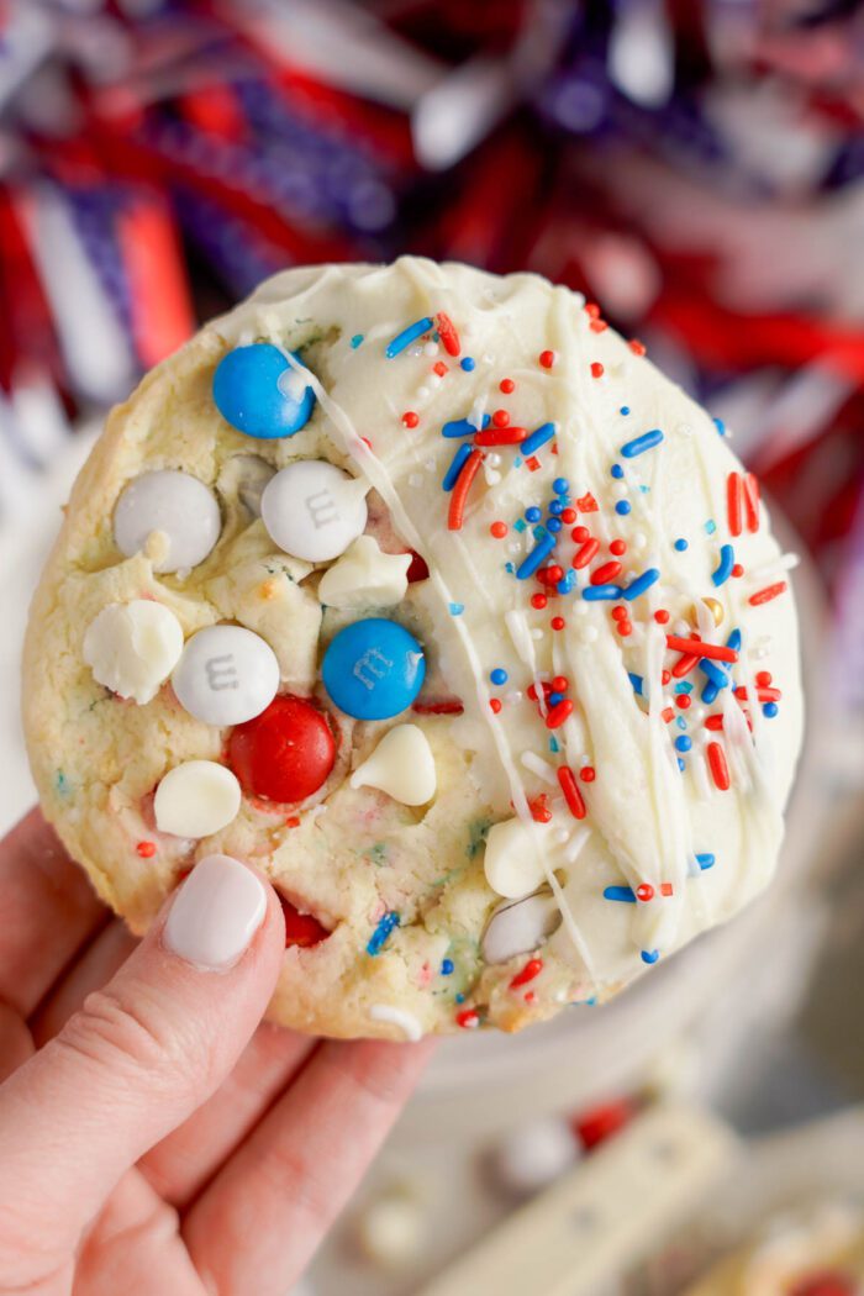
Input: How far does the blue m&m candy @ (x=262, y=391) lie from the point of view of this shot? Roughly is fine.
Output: roughly 9 in
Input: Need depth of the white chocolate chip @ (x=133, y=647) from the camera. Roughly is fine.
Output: roughly 9 in
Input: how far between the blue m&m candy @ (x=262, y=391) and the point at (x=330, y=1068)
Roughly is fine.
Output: roughly 4 in
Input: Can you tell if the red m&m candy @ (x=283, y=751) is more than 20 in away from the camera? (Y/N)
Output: N
